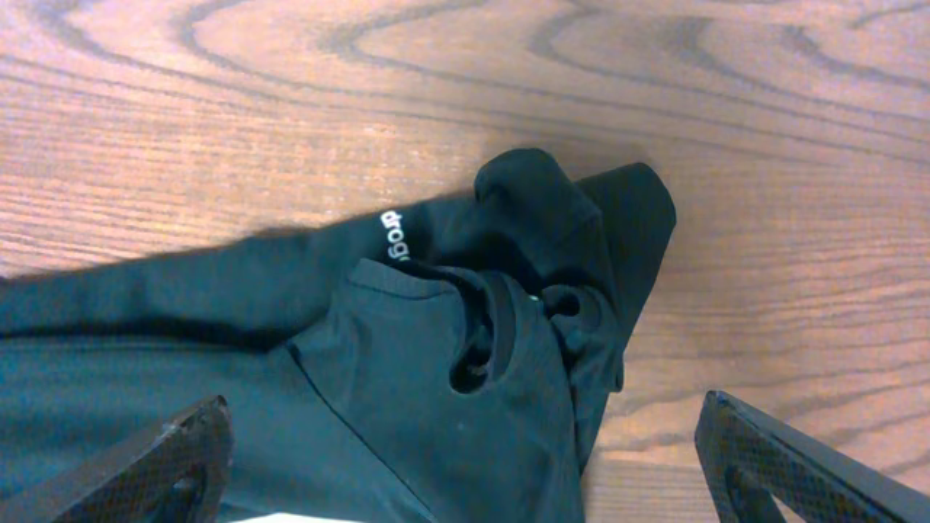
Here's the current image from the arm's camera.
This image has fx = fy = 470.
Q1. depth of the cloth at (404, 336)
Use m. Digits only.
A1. 0.264

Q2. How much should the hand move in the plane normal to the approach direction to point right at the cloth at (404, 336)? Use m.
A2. left by 0.032, down by 0.078

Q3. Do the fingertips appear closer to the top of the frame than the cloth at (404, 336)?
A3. no

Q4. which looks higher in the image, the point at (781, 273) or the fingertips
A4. the point at (781, 273)

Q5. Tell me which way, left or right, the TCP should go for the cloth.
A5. left

